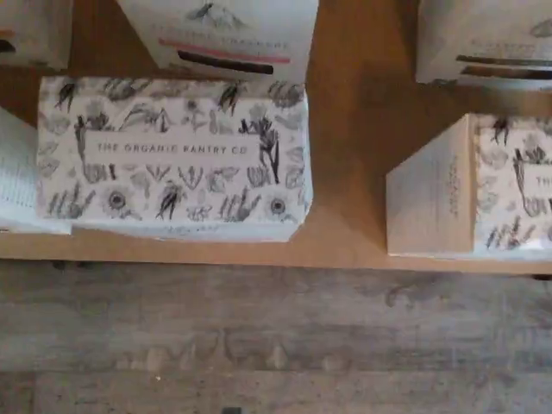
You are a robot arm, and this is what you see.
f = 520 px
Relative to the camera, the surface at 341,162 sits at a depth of 42.0 centimeters.
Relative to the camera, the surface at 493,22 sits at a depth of 31.8 centimeters.
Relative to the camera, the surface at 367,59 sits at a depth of 42.9 centimeters.
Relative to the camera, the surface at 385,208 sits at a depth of 41.6 centimeters.
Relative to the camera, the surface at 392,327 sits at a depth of 47.8 centimeters.
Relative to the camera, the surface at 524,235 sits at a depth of 23.0 centimeters.
